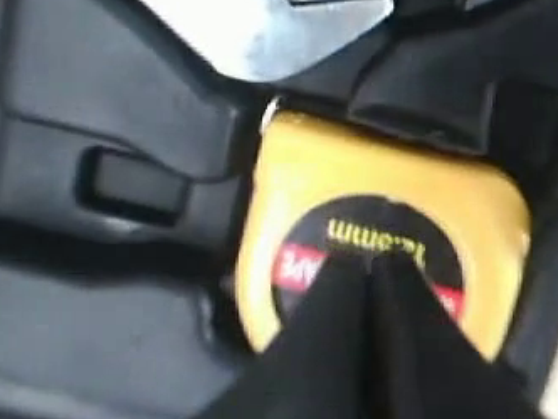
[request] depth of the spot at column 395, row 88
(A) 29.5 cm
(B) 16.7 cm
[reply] (B)
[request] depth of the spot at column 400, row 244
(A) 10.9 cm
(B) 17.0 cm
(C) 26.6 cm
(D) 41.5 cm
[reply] (B)
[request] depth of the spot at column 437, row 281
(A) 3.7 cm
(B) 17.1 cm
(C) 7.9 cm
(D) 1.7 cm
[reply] (B)
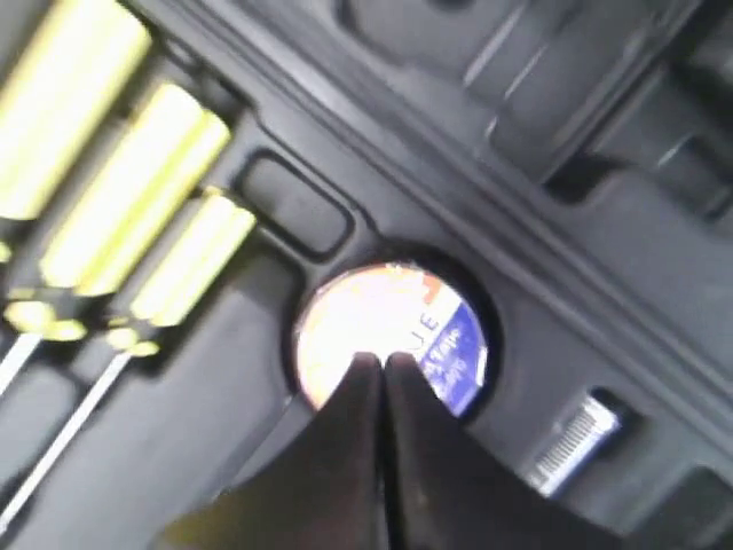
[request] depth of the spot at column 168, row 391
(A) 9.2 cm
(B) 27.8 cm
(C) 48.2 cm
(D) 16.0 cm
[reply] (D)
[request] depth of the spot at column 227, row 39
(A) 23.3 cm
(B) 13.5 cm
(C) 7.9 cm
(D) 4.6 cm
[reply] (B)
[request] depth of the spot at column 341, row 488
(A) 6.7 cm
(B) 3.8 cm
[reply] (A)
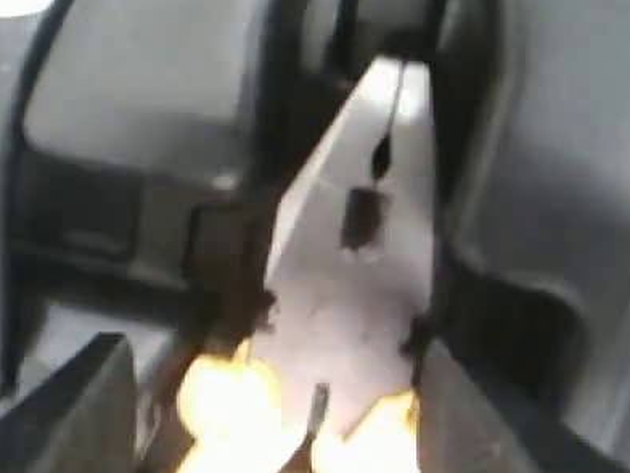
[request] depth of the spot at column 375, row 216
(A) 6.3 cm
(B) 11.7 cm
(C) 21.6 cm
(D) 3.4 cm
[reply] (B)
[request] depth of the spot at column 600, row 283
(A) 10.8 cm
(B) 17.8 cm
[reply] (A)
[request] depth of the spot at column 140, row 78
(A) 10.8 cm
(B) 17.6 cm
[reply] (A)
